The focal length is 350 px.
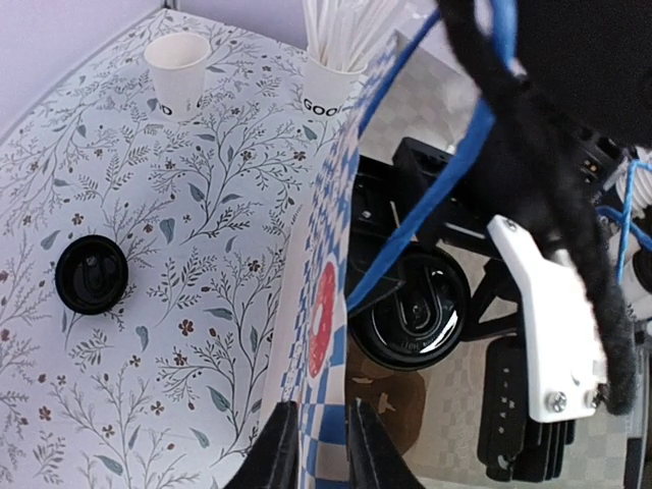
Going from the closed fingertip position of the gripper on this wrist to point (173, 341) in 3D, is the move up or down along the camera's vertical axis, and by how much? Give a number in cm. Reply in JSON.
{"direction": "down", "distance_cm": 5.6}

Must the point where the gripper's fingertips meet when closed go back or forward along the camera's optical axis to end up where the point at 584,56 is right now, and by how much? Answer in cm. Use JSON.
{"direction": "back", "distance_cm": 5.4}

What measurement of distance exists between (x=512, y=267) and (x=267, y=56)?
1.991ft

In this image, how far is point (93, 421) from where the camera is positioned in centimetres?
27.1

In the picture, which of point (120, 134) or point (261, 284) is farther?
point (120, 134)

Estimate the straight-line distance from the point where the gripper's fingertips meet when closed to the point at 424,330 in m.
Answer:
0.088

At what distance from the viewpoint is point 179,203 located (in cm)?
40.6

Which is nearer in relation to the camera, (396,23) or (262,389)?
(262,389)

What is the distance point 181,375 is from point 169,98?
0.350 m

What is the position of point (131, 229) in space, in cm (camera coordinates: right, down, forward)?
(-23.0, -1.2, 37.5)

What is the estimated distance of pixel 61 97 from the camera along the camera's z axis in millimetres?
432

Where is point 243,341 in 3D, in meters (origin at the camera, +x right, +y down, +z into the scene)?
(-0.084, 0.109, 0.354)

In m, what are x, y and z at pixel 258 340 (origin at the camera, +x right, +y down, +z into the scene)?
(-0.070, 0.109, 0.358)

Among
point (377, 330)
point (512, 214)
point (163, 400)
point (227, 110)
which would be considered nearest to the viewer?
point (512, 214)

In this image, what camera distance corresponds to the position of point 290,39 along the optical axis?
640 mm

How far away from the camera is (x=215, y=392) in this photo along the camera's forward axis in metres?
0.322

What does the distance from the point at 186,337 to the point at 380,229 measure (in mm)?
284

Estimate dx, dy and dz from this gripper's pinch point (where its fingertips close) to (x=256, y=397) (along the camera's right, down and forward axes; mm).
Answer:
(-70, 112, 237)

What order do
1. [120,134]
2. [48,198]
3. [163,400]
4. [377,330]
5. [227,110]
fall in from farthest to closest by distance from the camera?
[227,110]
[120,134]
[48,198]
[163,400]
[377,330]

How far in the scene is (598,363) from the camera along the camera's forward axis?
0.092m

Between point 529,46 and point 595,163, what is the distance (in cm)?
8.3

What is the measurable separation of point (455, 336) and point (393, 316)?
36mm

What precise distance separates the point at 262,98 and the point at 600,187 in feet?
1.669

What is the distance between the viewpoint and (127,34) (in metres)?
0.532

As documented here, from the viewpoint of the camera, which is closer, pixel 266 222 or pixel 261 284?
pixel 261 284

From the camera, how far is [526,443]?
83 mm

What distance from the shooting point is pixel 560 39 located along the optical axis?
42 mm
